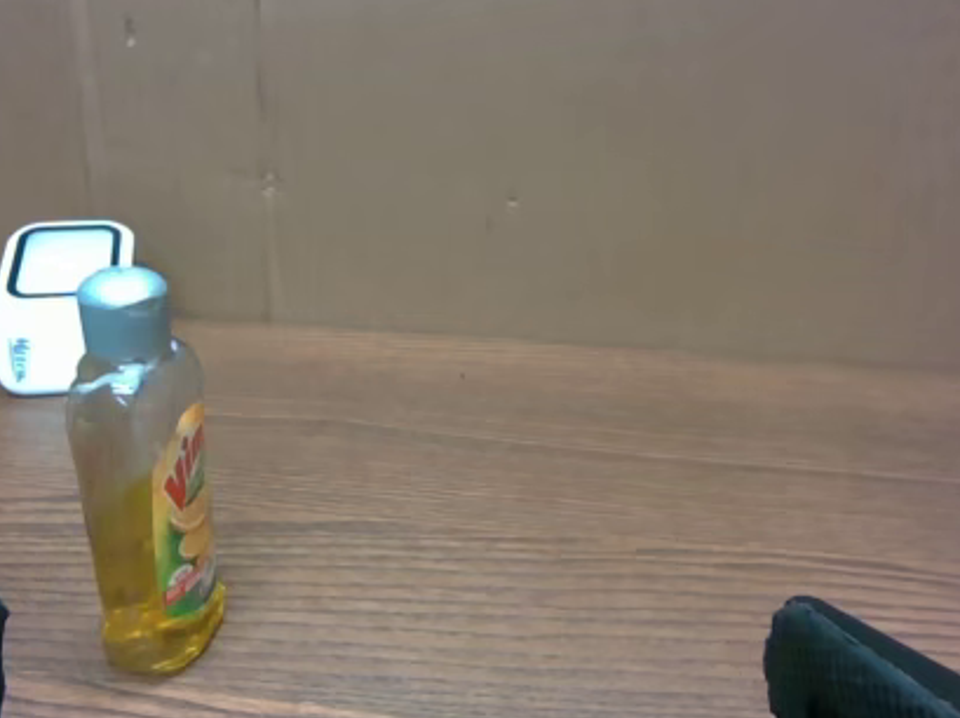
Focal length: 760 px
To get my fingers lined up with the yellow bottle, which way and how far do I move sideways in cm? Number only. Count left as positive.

9.7

